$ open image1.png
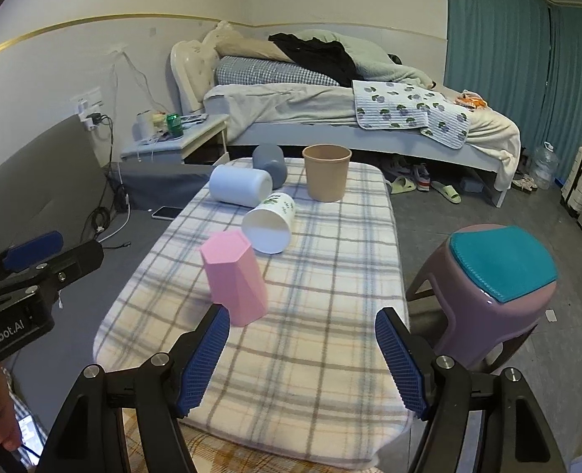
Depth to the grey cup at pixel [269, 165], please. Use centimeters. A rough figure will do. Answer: 49 cm
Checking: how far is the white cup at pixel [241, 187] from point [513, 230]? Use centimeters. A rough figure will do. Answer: 63 cm
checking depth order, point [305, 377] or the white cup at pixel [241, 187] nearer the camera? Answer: Point [305, 377]
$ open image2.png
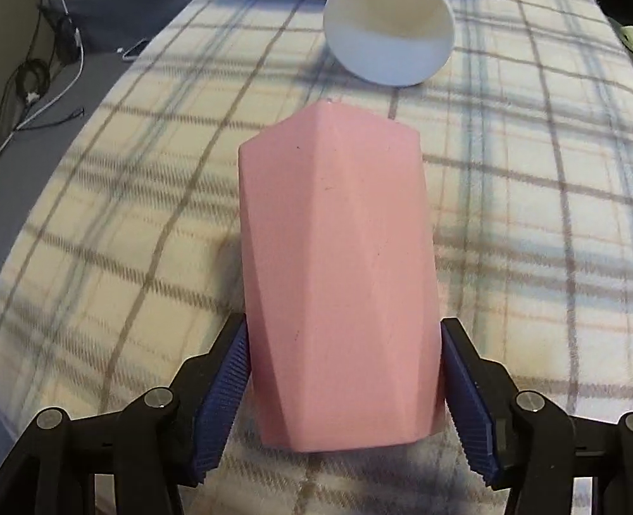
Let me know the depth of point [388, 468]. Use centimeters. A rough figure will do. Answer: 12 cm
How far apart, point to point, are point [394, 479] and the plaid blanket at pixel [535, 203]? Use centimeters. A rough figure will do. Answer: 14 cm
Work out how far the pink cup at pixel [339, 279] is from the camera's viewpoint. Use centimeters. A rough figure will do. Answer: 10 cm
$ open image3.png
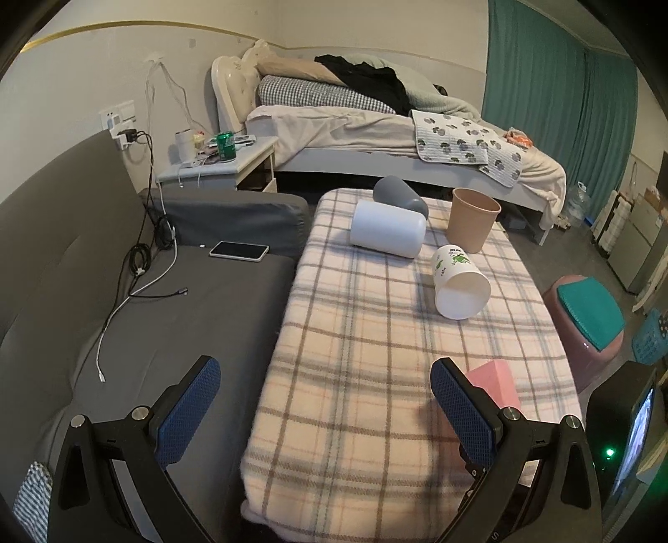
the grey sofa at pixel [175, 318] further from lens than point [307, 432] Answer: Yes
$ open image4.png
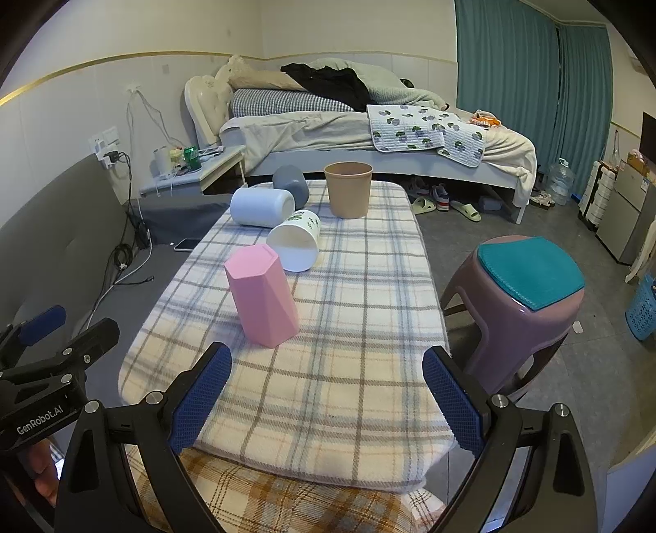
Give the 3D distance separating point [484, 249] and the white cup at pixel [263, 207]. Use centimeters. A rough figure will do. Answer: 43 cm
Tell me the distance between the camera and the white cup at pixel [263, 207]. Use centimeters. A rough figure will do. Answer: 41 cm
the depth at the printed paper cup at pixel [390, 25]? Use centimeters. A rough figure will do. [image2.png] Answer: 18 cm
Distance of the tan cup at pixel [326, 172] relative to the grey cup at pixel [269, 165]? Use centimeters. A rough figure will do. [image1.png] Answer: 12 cm
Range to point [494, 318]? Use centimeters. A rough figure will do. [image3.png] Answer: 29 cm
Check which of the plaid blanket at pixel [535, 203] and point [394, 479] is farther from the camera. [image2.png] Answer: The plaid blanket at pixel [535, 203]
